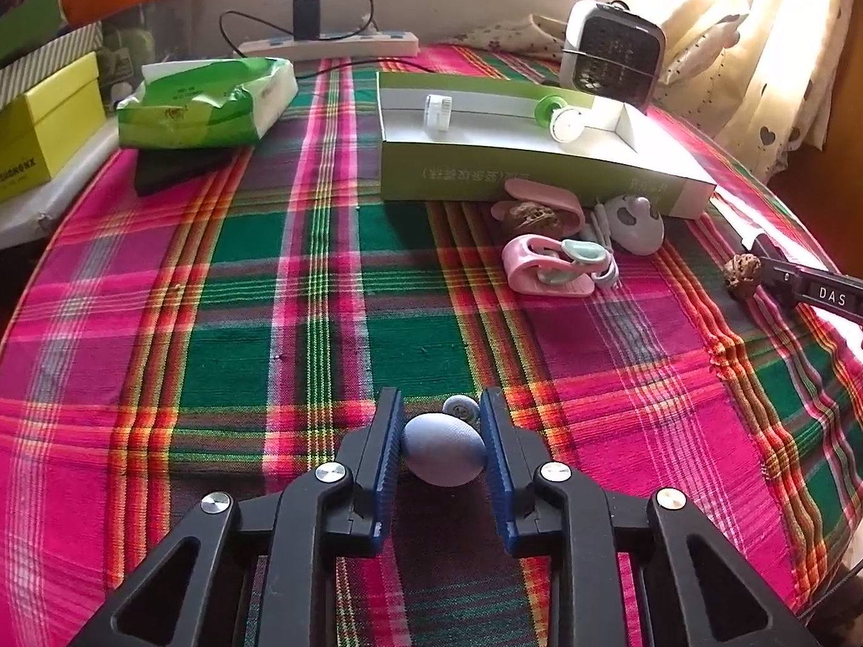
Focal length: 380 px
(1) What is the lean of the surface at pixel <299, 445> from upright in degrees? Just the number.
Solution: 90
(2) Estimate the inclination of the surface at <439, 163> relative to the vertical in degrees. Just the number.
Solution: 1
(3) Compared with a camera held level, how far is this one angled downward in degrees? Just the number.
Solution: 52
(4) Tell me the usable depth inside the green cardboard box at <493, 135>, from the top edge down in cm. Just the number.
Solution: 3.5
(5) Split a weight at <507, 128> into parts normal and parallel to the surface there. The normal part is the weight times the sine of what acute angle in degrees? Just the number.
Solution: 89
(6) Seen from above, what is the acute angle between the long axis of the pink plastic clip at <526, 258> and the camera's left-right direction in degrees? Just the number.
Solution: 2
